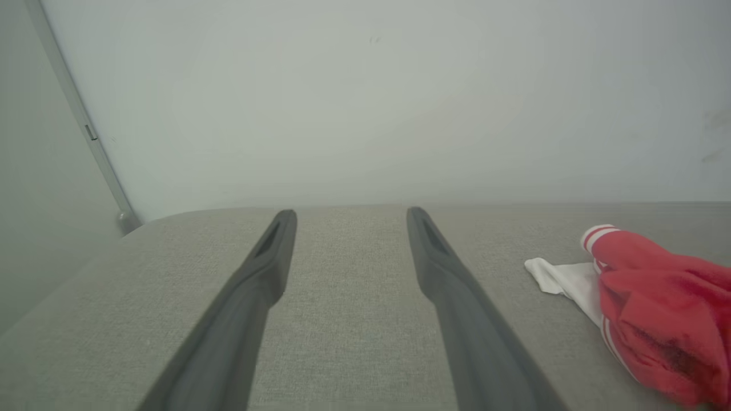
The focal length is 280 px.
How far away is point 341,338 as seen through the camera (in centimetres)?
23.5

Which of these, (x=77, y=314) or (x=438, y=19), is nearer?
(x=77, y=314)

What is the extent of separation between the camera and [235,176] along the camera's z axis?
66.0cm

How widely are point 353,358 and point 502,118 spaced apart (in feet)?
1.77

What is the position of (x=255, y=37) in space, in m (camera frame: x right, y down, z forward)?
(-0.206, -0.302, 0.525)

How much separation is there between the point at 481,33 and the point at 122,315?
663mm

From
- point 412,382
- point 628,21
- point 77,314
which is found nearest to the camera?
point 412,382

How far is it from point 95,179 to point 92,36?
0.31 meters

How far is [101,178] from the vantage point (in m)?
0.64

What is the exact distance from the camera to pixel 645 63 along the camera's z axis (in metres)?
0.51

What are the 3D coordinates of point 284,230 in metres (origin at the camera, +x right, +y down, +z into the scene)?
(-0.026, 0.011, 0.091)

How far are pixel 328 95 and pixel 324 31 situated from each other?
0.11 meters

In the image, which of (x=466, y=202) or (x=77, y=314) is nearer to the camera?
(x=77, y=314)

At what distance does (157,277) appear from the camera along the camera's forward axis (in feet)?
1.04

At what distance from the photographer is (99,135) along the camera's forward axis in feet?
2.06

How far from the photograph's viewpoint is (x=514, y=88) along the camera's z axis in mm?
544

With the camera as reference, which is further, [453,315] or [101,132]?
[101,132]

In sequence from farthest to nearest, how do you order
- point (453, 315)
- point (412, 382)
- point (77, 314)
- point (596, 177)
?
point (596, 177)
point (77, 314)
point (412, 382)
point (453, 315)

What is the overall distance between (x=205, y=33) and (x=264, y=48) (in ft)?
0.38

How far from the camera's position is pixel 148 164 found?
657 millimetres

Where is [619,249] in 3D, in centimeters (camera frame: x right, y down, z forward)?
(21.9, 4.5, 23.0)

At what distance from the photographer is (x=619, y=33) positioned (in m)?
0.49

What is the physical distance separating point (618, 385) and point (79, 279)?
1.804 feet
